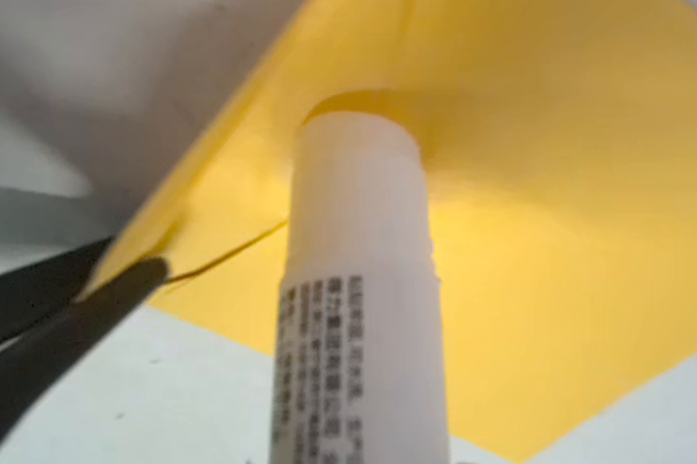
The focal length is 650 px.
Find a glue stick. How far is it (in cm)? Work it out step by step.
Pixel: (357, 272)
Opposite edges: (270, 420), (447, 420)
Span in the image = 447 - 270 = 177 px
Actual span ≈ 2.3 cm
Distance from the camera = focal length × actual span / span in the image = 650 × 2.3 / 177 = 8.4 cm
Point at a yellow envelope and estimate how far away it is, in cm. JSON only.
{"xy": [594, 170], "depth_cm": 11.5}
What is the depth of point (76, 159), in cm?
11.9
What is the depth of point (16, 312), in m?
0.10
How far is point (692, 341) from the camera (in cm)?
14.3
